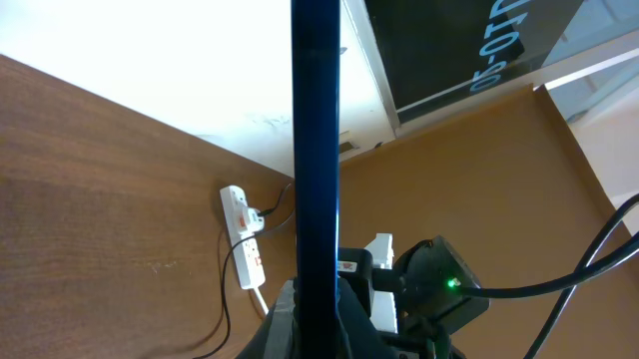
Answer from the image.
Need to know the nearer one: the surface at (572,15) or the surface at (96,288). Answer: the surface at (96,288)
Tell me the distance between the camera and the surface at (464,27). [centimetres] Answer: 62.6 cm
Camera-to-surface at (216,181) range? [centimetres] Answer: 65.3 cm
What's the as-the-crow-flies distance from the surface at (377,180) to the surface at (216,181)? [centimetres] Answer: 53.2 cm
Has the surface at (309,266) got more than 3 cm of space between it and the camera? (Y/N) Answer: Y
what depth is the surface at (377,180) at
[centimetres] Answer: 101.5 cm
What's the 3D distance the surface at (309,266) to the surface at (464,27)? [centimetres] Answer: 70.1 cm
Camera-to-surface at (250,61) range? [centimetres] Answer: 48.3 cm
